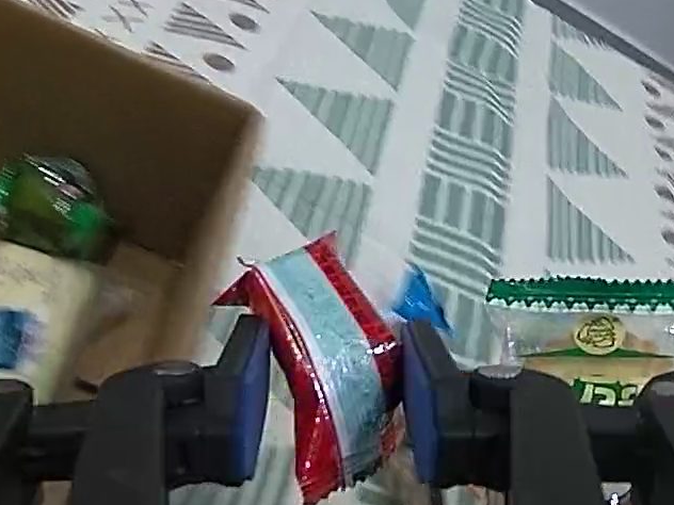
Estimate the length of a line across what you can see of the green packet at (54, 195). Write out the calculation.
True span ≈ 3.4 cm
Endpoints: (36, 250), (67, 158)
Span in the image = √((67 - 36)² + (250 - 158)²) = 97 px
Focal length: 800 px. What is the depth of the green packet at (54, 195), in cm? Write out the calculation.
Depth = focal length · true span / span in the image = 800 · 3.4 / 97 = 28.0 cm
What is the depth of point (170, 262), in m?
0.311
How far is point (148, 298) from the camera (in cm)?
29.5
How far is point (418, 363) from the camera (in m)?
0.119
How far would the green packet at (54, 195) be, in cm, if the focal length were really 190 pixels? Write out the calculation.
Depth = focal length · true span / span in the image = 190 · 3.4 / 97 = 6.7 cm
